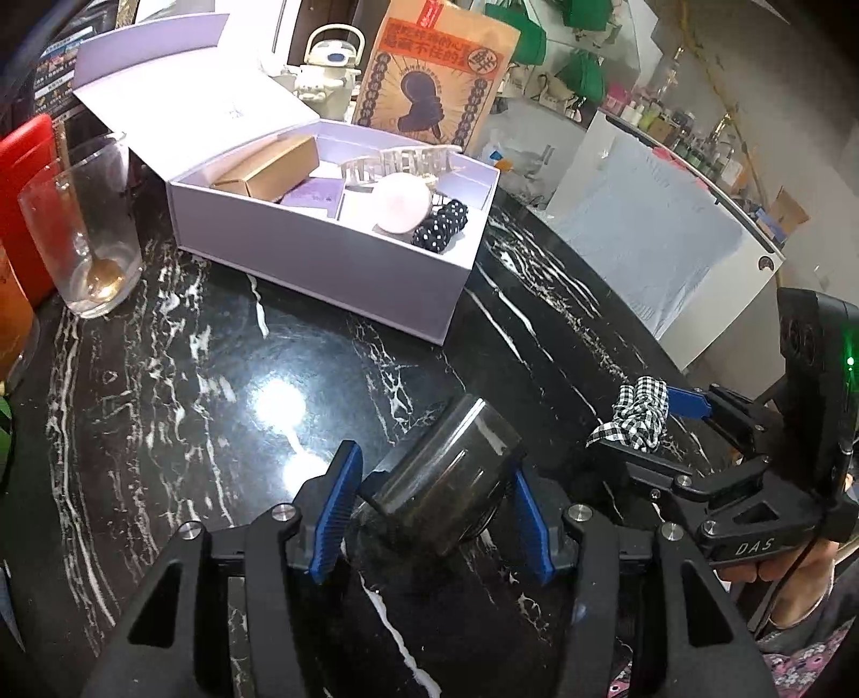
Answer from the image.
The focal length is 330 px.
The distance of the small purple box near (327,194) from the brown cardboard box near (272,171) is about 5.5 cm.
